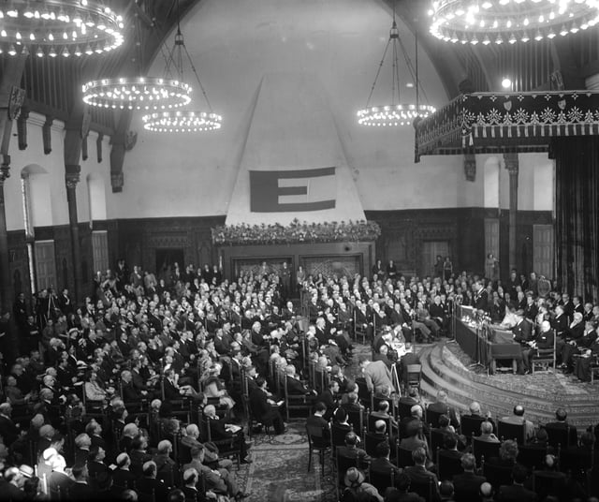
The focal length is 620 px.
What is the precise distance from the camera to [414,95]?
2648cm

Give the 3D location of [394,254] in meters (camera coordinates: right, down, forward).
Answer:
(4.10, 0.14, 26.92)

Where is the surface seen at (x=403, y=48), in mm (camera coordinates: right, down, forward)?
(4329, -8406, 25875)

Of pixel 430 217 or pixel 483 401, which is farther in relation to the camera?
pixel 430 217

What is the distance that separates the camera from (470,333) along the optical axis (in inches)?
539

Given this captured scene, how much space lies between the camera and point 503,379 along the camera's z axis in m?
12.0

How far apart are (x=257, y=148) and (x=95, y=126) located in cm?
663

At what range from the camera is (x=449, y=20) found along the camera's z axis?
9.38m

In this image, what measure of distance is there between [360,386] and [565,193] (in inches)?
325

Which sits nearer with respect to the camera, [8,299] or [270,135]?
[8,299]

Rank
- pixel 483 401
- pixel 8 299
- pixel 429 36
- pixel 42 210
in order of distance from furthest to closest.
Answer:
pixel 429 36, pixel 42 210, pixel 8 299, pixel 483 401

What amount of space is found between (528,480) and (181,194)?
2233 cm

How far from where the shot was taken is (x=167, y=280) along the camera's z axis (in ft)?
86.5

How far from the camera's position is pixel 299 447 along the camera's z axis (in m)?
10.4

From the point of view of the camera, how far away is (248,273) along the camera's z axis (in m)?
25.6

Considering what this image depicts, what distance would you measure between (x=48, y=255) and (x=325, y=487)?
1448 centimetres

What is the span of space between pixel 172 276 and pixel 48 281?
6045mm

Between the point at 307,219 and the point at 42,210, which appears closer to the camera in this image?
the point at 42,210

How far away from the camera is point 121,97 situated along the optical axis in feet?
47.1

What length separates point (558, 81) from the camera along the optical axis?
16.0 meters

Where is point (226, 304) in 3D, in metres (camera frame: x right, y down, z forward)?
(-2.18, 1.62, 18.73)

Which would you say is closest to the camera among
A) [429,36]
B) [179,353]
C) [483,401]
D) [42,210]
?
[483,401]

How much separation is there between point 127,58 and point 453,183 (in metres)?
14.2
